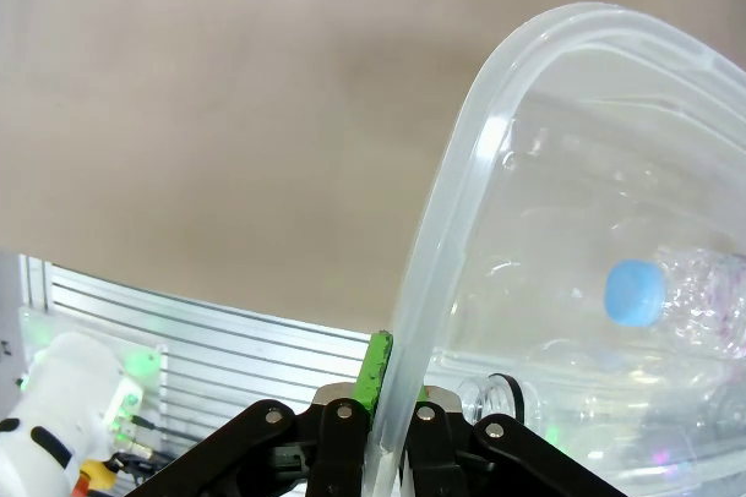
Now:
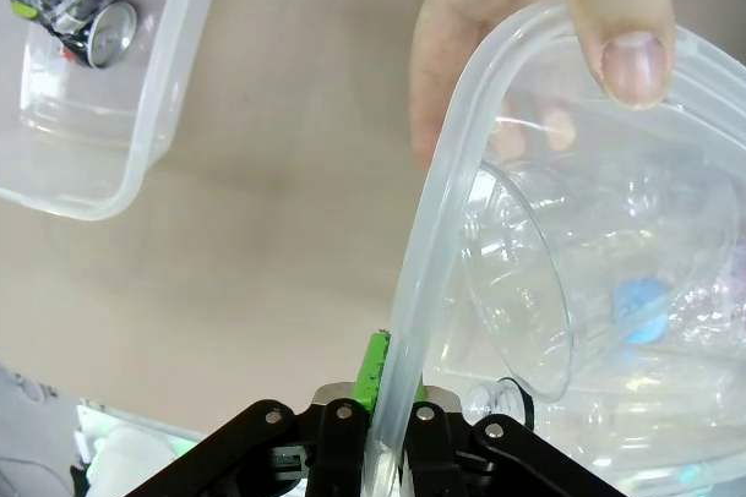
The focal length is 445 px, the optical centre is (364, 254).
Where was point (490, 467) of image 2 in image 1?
on the gripper
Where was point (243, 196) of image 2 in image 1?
out of view
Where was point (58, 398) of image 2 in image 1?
[11, 356]
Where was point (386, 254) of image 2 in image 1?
[384, 37]
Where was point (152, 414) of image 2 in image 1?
[95, 263]
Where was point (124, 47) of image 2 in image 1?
out of view
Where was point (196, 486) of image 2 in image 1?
on the gripper
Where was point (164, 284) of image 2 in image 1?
[133, 78]
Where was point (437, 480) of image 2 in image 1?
on the gripper
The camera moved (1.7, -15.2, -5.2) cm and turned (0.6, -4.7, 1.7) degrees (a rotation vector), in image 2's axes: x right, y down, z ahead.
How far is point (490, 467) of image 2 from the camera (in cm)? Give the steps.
In image 1: it moves with the camera, so can't triangulate
Depth by eye ≈ 9.7 cm
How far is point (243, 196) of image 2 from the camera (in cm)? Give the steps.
In image 1: out of view, so can't triangulate
Depth by eye ≈ 32.6 cm
